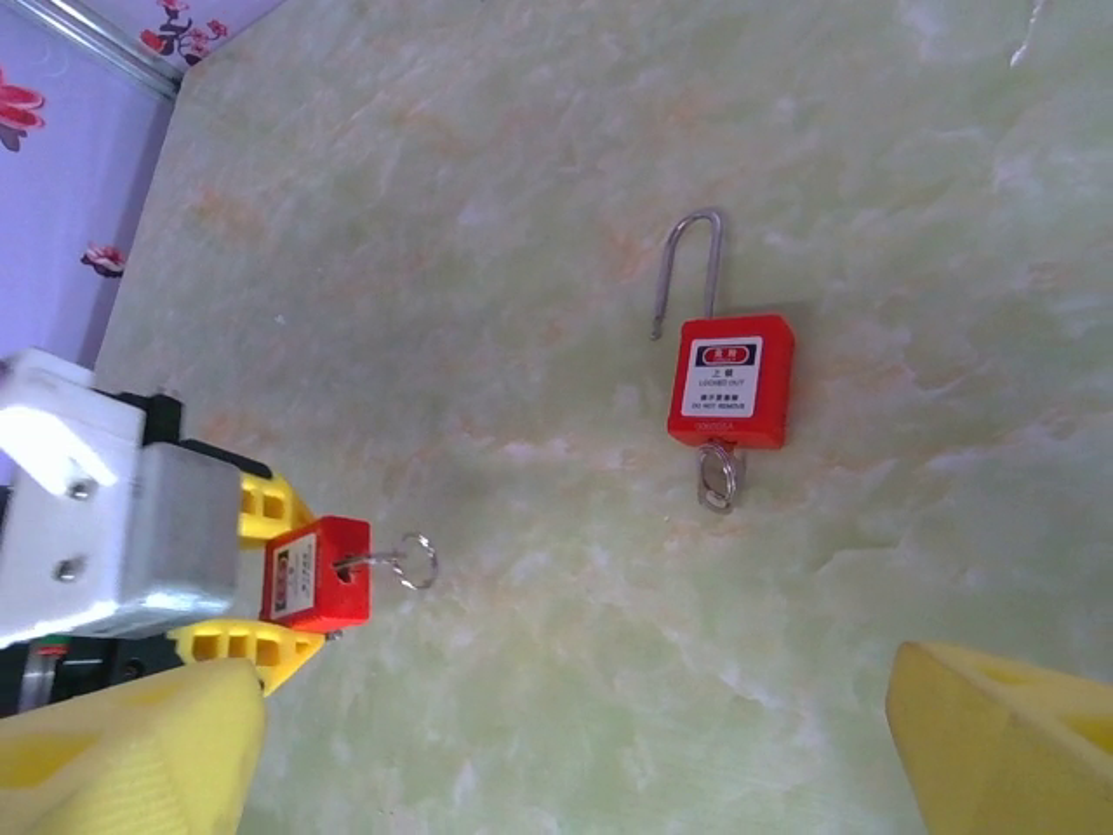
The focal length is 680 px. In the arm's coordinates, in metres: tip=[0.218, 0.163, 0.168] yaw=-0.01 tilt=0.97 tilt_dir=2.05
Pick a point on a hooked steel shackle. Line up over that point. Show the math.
Hooked steel shackle: pixel (713, 216)
Spot straight below the gripper: (855, 683)
Error right in the picture ≈ -0.024 m
Error up in the picture ≈ 0.185 m
Picture right, in the arm's axes = (cos(yaw), sin(yaw)) = (cos(-0.01), sin(-0.01)) = (1.000, -0.010)
Picture up, in the arm's axes = (-sin(yaw), cos(yaw)) = (0.010, 1.000)
Move = error right × picture right + error up × picture up = -0.024 × (1.000, -0.010) + 0.185 × (0.010, 1.000) = (-0.022, 0.185) m
Goal = tip + move = (0.218, 0.163) + (-0.022, 0.185) = (0.196, 0.348) m
Length of the move = √((-0.022)² + 0.185²) = 0.186 m
Lined up before moving (within 0.02 m)? 0.186 ≥ 0.02, so no
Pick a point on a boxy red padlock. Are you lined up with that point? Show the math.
Boxy red padlock: pixel (736, 360)
Spot straight below the gripper: (855, 683)
Error right in the picture ≈ -0.017 m
Error up in the picture ≈ 0.109 m
Picture right, in the arm's axes = (cos(yaw), sin(yaw)) = (cos(-0.01), sin(-0.01)) = (1.000, -0.010)
Picture up, in the arm's axes = (-sin(yaw), cos(yaw)) = (0.010, 1.000)
Move = error right × picture right + error up × picture up = -0.017 × (1.000, -0.010) + 0.109 × (0.010, 1.000) = (-0.016, 0.109) m
Goal = tip + move = (0.218, 0.163) + (-0.016, 0.109) = (0.202, 0.272) m
Length of the move = √((-0.016)² + 0.109²) = 0.110 m
Lined up (within 0.02 m)? 0.110 ≥ 0.02, so no
